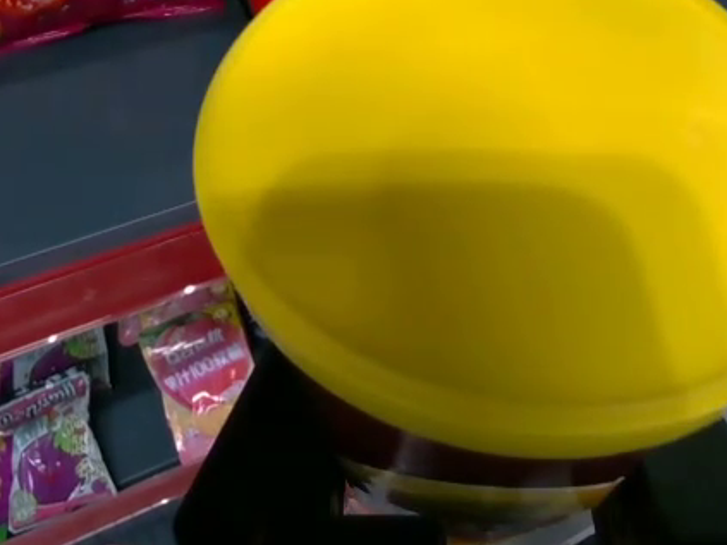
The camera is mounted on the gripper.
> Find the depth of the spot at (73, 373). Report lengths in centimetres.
66.9 cm.
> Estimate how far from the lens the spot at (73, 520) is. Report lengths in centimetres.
62.1 cm.
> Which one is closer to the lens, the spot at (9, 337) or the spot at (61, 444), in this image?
The spot at (9, 337).
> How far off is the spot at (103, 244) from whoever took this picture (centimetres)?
29.1 cm.
